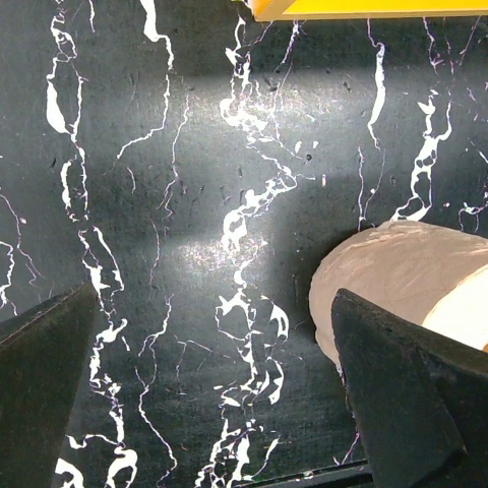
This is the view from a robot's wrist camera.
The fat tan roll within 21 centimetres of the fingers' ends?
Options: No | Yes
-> Yes
